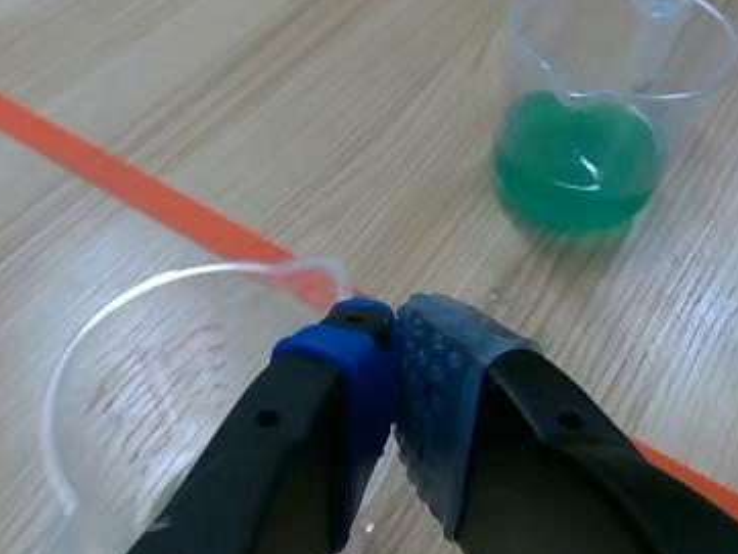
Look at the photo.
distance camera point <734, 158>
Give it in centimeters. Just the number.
41.0
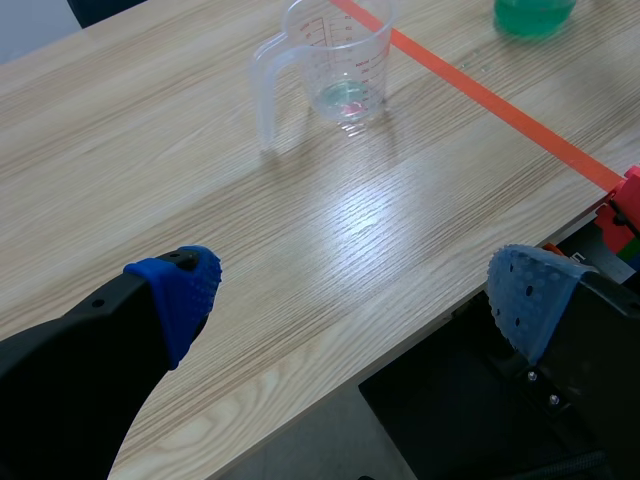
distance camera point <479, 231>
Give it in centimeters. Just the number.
29.5
